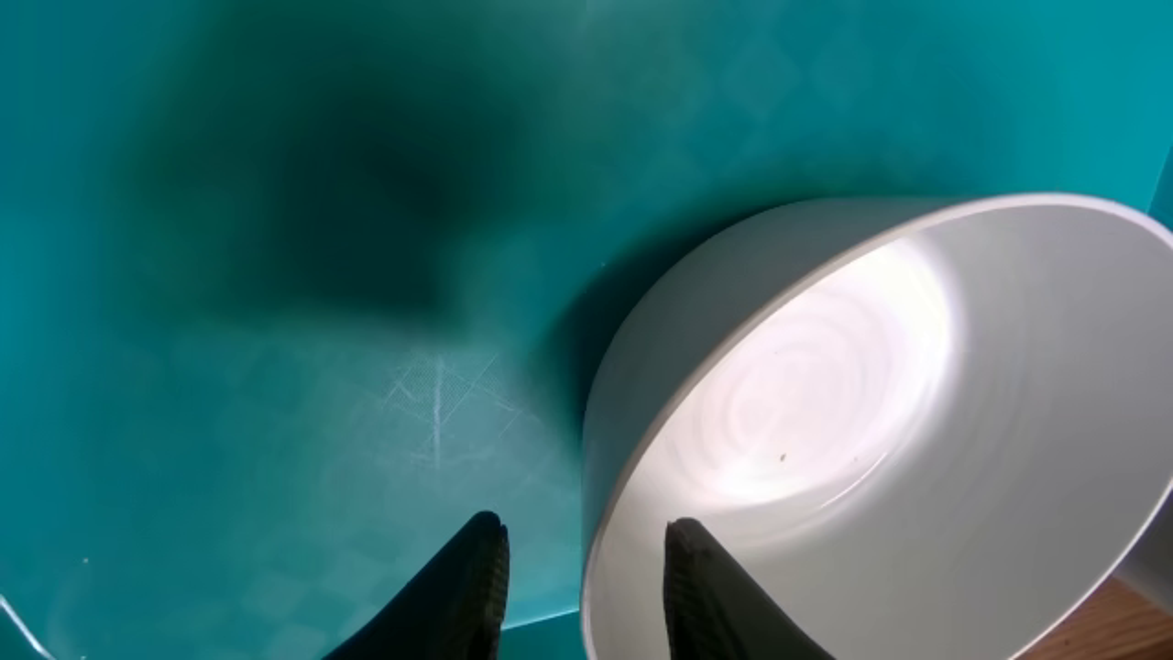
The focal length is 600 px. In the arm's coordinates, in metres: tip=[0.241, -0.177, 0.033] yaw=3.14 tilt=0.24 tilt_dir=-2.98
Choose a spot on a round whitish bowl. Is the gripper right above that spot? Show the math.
Round whitish bowl: at (882, 395)
Going straight down, the gripper lands at: (578, 530)
Offset right in the picture ≈ 0.086 m
Offset up in the picture ≈ -0.005 m (measured parallel to the ground, though from here the point appears above the landing spot)
Picture right, in the arm's axes = (cos(yaw), sin(yaw)) = (cos(3.14), sin(3.14)) = (-1.000, 0.002)
Picture up, in the arm's axes = (-sin(yaw), cos(yaw)) = (-0.002, -1.000)
Move = offset right × picture right + offset up × picture up = 0.086 × (-1.000, 0.002) + (-0.005) × (-0.002, -1.000) = (-0.086, 0.005) m
Goal = tip + move = (0.241, -0.177) + (-0.086, 0.005) = (0.155, -0.172) m
Distance to move = √((-0.086)² + 0.005²) = 0.086 m
Lined up (within 0.02 m)? 0.086 ≥ 0.02, so no
